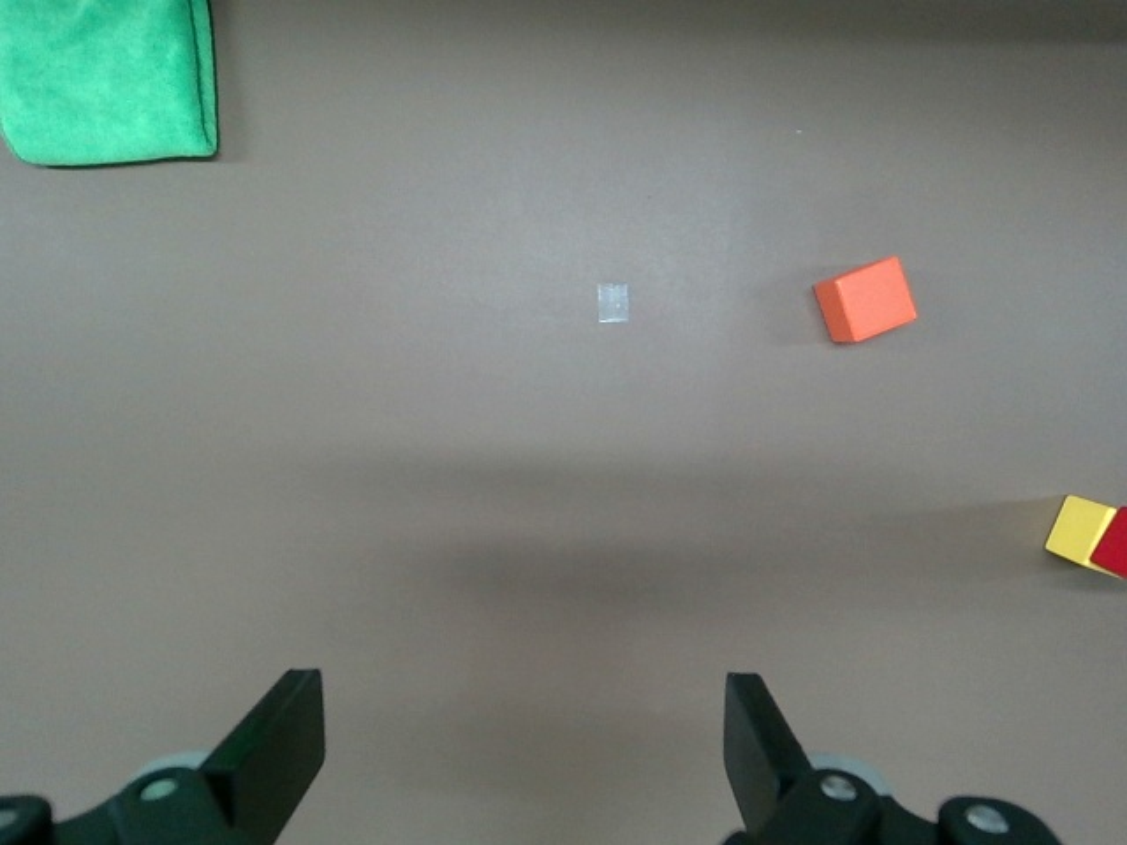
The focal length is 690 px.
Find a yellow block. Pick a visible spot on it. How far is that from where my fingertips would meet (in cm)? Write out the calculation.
Where the fingertips would meet: pixel (526, 688), depth ≈ 16.4 cm
Yellow block: pixel (1082, 523), depth ≈ 54.2 cm
Forward = object depth - fingertip depth = 54.2 - 16.4 = 37.8 cm
Right of the fingertips ≈ 42.2 cm
Down from the fingertips ≈ 1.3 cm
Total distance = √(forward² + right² + down²) = √(37.8² + 42.2² + 1.3²) = 56.7 cm
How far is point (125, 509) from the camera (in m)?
0.582
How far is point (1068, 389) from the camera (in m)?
0.554
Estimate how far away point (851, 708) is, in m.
0.594
